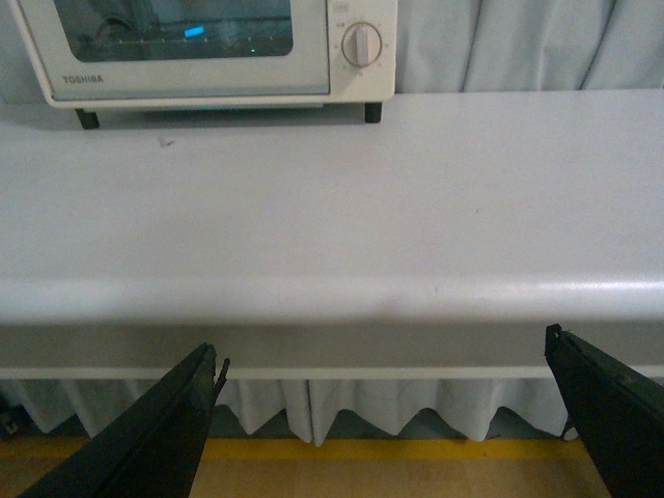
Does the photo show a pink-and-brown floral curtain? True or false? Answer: false
Find a pleated white curtain. Give the pixel, then the depth in cm. Answer: (519,42), 50.7 cm
